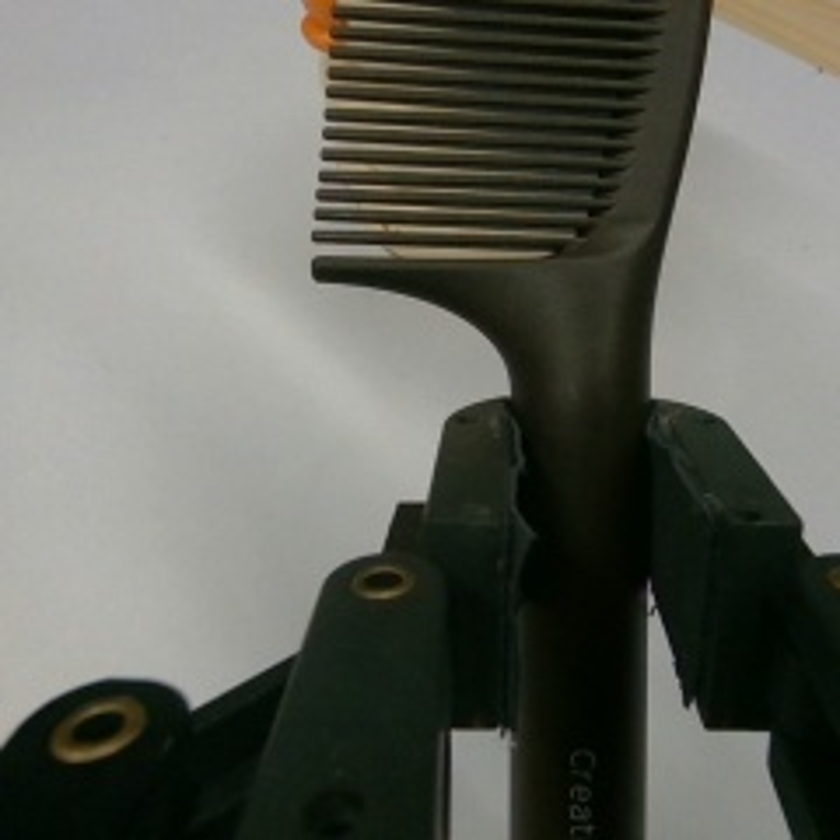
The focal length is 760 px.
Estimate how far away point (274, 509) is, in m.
0.205
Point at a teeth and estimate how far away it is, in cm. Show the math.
Position in the image: (484, 89)
Endpoints: (330, 129), (631, 129)
Size in the image = 631 - 330 = 301 px
Actual size: about 4.1 cm
Depth = focal length * actual size / size in the image = 760 * 4.1 / 301 = 10.4 cm
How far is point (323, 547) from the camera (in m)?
0.199
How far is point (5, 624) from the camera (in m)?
0.186
